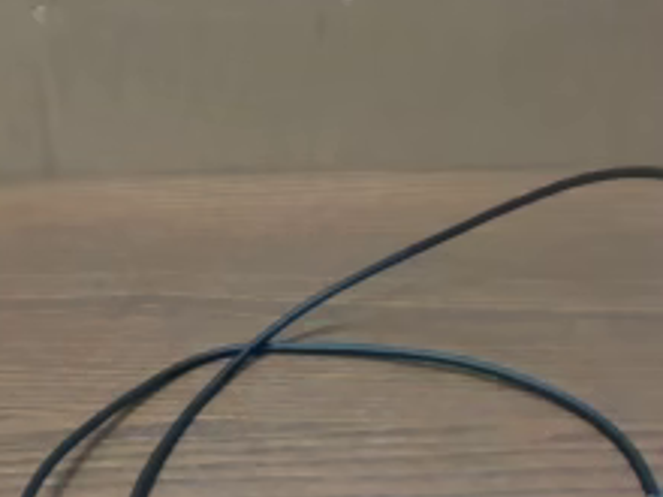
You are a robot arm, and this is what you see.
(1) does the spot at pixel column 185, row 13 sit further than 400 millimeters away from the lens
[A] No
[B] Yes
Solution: [B]
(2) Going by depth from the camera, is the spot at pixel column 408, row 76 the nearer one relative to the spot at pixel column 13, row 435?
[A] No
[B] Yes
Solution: [A]
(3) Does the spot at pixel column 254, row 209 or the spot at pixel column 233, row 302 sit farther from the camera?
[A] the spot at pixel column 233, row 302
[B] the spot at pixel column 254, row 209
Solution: [B]
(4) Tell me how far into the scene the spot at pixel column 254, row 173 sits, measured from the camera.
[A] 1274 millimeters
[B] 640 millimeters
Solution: [B]
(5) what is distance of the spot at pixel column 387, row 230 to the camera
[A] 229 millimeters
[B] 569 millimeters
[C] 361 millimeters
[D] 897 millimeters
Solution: [B]
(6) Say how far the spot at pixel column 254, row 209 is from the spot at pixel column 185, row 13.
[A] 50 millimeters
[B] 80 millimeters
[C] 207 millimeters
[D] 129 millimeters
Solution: [D]
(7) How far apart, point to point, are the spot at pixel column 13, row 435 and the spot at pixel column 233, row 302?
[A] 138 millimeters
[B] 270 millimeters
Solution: [A]
